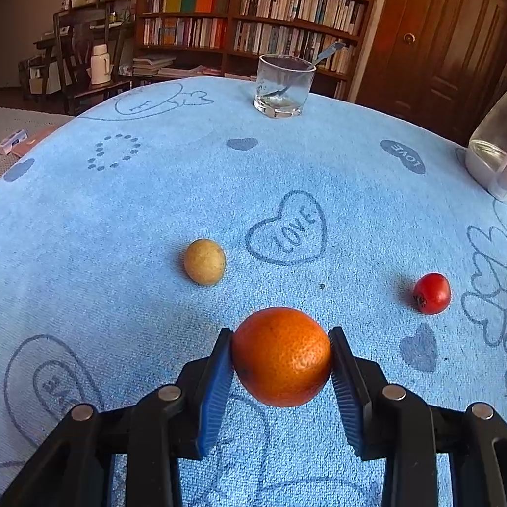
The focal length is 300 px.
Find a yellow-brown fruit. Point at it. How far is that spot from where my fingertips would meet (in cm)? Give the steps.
Where the fingertips would meet: at (280, 336), depth ≈ 13.1 cm
Yellow-brown fruit: at (205, 262), depth ≈ 16.9 cm
Forward = object depth − fingertip depth = 16.9 − 13.1 = 3.8 cm
Right of the fingertips ≈ -4.3 cm
Down from the fingertips ≈ -3.2 cm
Straight-line distance = √(forward² + right² + down²) = √(3.8² + (-4.3)² + (-3.2)²) = 6.6 cm
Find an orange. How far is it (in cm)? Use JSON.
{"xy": [282, 362], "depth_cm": 9.6}
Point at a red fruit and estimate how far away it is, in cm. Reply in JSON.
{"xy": [432, 293], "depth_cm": 18.5}
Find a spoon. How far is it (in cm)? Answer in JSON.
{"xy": [328, 53], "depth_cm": 29.3}
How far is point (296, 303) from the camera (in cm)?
18.5
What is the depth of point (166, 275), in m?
0.178
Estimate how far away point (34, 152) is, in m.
0.222
